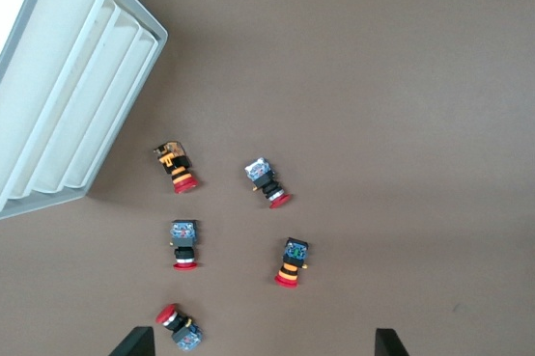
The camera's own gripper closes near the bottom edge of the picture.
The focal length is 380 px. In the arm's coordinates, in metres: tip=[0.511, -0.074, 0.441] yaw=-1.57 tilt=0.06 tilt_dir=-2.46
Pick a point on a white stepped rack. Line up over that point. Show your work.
White stepped rack: pixel (69, 59)
Where the gripper would land: (271, 210)
Offset right in the picture ~ -0.197 m
Offset up in the picture ~ 0.186 m
Picture right, in the arm's axes = (cos(yaw), sin(yaw)) = (cos(-1.57), sin(-1.57)) = (0.001, -1.000)
Picture up, in the arm's axes = (-sin(yaw), cos(yaw)) = (1.000, 0.001)
Move = offset right * picture right + offset up * picture up = -0.197 * (0.001, -1.000) + 0.186 * (1.000, 0.001) = (0.186, 0.197) m
Goal = tip + move = (0.511, -0.074) + (0.186, 0.197) = (0.697, 0.123) m
Length of the move = sqrt(0.186**2 + 0.197**2) = 0.271 m
Lined up before the move (within 0.02 m)? 0.271 >= 0.02, so no
